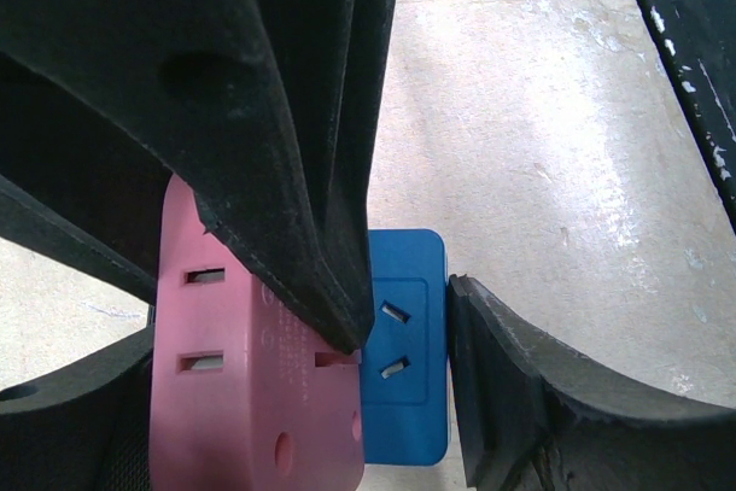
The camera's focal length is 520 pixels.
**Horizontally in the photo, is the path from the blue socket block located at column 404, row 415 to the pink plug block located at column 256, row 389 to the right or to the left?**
Left

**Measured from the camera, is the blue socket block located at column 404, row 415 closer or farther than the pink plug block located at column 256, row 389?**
Farther

